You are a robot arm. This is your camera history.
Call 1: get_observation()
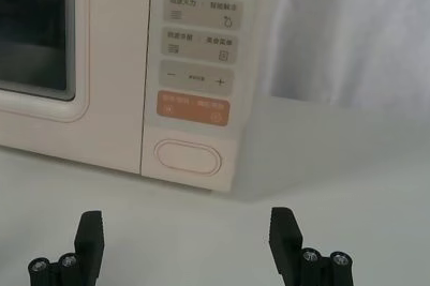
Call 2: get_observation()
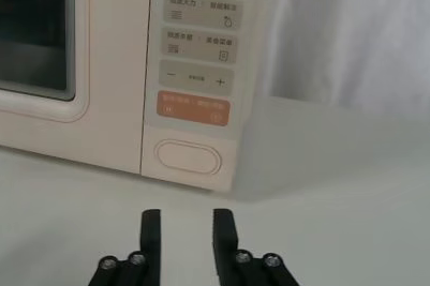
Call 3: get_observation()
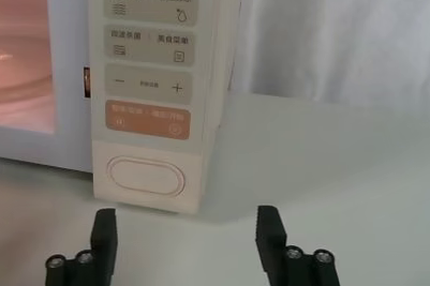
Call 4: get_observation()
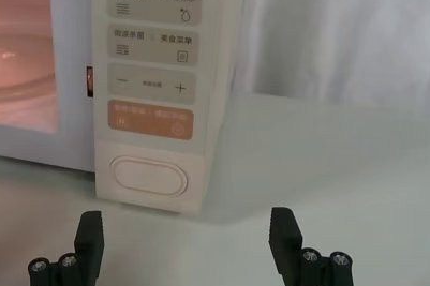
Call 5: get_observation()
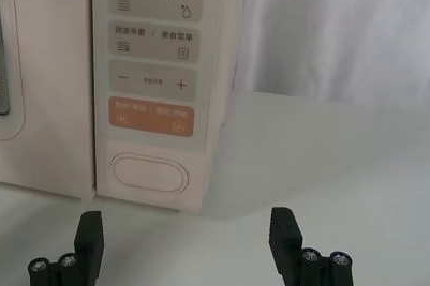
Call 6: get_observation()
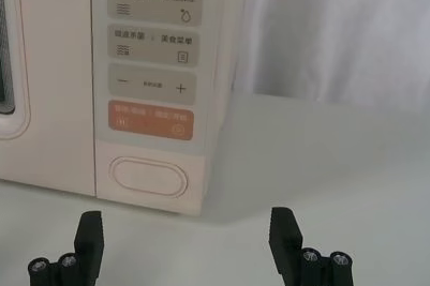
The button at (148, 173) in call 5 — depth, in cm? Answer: ~30.4cm
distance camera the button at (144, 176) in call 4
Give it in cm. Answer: ~30.5cm
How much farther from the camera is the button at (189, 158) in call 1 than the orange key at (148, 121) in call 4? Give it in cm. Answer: 7.3cm
